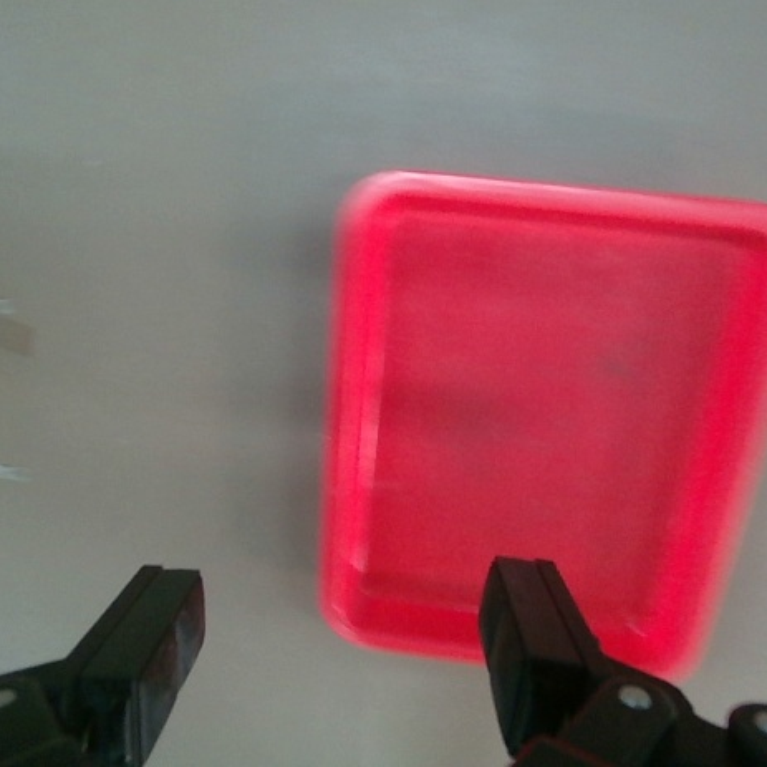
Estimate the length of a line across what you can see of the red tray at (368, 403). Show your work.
Actual span ≈ 26.8 cm
Opposite edges: (328, 407), (762, 444)
Apparent span = sqrt((762 - 328)^2 + (444 - 407)^2) = 436 px
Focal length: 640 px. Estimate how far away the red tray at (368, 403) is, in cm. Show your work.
Distance from the camera = focal length * actual span / apparent span = 640 * 26.8 / 436 = 39.3 cm
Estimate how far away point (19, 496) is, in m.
0.50
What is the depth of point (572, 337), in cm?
40.8
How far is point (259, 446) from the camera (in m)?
0.46
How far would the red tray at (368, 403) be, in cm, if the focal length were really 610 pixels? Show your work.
Distance from the camera = focal length * actual span / apparent span = 610 * 26.8 / 436 = 37.5 cm
